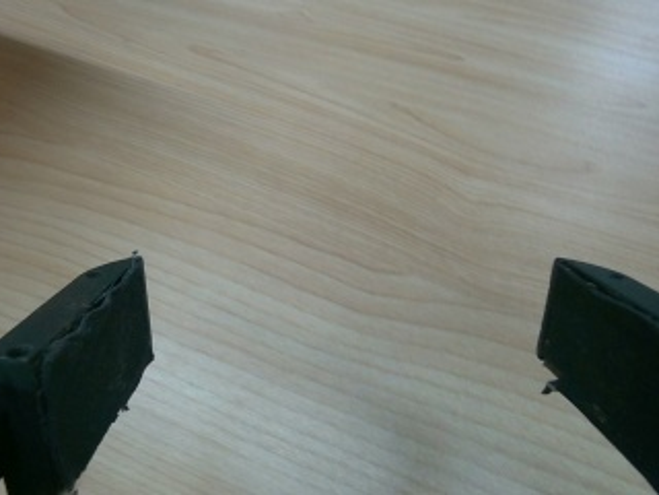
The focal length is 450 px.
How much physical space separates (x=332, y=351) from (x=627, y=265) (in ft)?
0.415

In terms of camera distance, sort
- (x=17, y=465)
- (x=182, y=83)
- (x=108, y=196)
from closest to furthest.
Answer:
(x=17, y=465) → (x=108, y=196) → (x=182, y=83)

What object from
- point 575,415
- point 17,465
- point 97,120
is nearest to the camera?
point 17,465

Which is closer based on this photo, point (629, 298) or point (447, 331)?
point (629, 298)

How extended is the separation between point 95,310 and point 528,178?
194 mm

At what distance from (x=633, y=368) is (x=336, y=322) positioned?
0.098 metres

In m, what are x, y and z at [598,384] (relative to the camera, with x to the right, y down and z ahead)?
(0.047, 0.024, 0.081)

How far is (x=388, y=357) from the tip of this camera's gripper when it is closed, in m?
0.055

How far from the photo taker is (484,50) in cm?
26.7

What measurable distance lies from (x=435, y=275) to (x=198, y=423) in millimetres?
100

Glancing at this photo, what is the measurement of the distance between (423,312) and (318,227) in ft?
0.175

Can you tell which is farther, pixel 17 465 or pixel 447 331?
pixel 447 331

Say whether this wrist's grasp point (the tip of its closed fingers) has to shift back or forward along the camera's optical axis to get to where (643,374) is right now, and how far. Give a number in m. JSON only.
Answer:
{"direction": "back", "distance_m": 0.040}

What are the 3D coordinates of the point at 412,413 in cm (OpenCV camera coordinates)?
(2.6, 5.3, 14.5)

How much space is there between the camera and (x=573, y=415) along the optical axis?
150 millimetres

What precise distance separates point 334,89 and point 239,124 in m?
0.056

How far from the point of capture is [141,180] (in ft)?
0.623

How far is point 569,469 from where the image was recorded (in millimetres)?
140

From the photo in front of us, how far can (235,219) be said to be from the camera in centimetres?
18.2

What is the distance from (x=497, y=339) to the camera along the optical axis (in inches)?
6.39

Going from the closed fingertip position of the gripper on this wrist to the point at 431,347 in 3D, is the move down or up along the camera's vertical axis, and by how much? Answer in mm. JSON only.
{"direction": "down", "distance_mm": 28}

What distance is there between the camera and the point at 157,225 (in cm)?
17.7

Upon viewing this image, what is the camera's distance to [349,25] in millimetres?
273

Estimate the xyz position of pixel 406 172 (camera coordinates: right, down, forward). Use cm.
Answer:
(3.5, -3.4, 20.6)

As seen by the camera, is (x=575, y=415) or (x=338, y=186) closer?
(x=575, y=415)

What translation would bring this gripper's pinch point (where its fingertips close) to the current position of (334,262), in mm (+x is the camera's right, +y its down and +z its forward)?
(-1, 0, 62)

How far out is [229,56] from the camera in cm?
24.6
